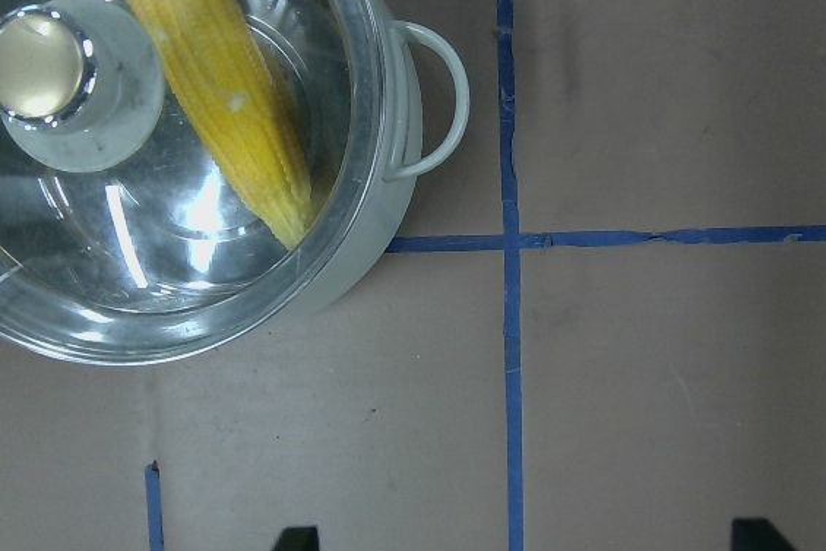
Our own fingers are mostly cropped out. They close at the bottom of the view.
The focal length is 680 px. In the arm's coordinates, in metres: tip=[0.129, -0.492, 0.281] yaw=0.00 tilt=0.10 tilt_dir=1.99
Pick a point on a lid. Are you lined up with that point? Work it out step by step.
Lid: pixel (138, 259)
Spot straight below the gripper: (509, 373)
Gap right in the picture ≈ -0.207 m
Gap up in the picture ≈ 0.076 m
Picture right, in the arm's axes = (cos(yaw), sin(yaw)) = (cos(0.00), sin(0.00)) = (1.000, 0.000)
Picture up, in the arm's axes = (-sin(yaw), cos(yaw)) = (0.000, 1.000)
Move = gap right * picture right + gap up * picture up = -0.207 * (1.000, 0.000) + 0.076 * (0.000, 1.000) = (-0.207, 0.076) m
Goal = tip + move = (0.129, -0.492) + (-0.207, 0.076) = (-0.078, -0.416) m
Distance to move = sqrt((-0.207)^2 + 0.076^2) = 0.221 m
Lined up (within 0.02 m)? 0.221 >= 0.02, so no
